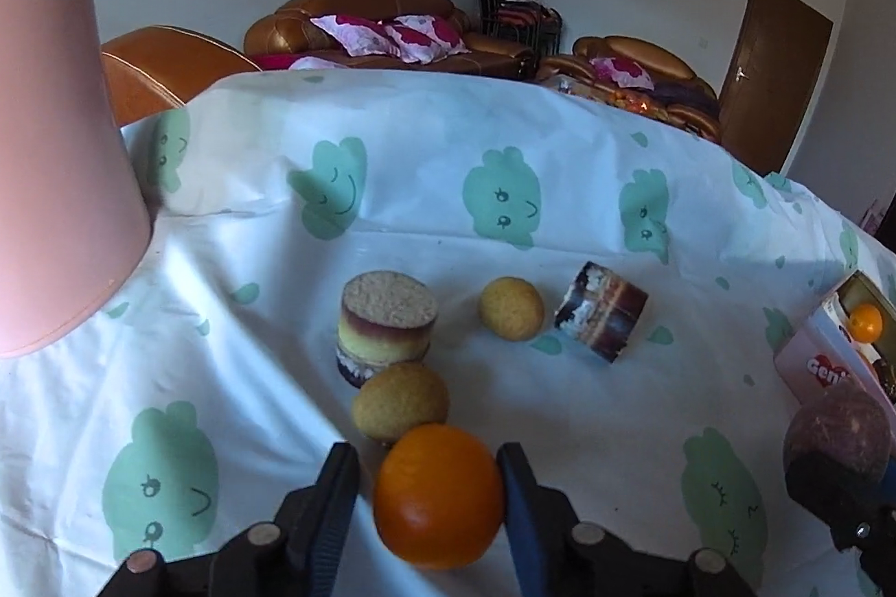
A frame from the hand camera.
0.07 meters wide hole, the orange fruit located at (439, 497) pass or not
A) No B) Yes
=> B
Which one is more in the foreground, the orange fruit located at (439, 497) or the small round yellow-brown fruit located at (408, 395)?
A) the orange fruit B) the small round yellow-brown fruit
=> A
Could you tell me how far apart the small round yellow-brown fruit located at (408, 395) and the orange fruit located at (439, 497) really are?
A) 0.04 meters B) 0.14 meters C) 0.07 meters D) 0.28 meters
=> A
